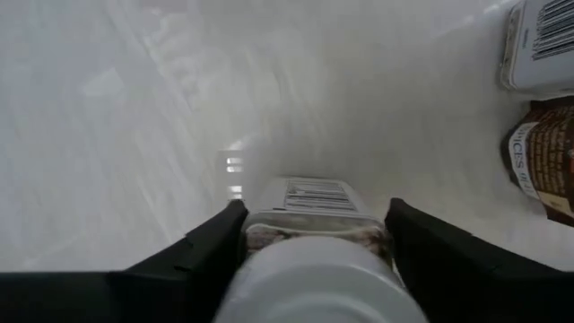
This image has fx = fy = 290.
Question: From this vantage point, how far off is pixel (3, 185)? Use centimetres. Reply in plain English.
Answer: Around 16 cm.

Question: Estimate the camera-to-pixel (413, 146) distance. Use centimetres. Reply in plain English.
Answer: The camera is 15 cm from pixel (413, 146).

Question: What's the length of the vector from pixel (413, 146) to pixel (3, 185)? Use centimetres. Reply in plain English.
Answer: Somewhere around 23 cm.

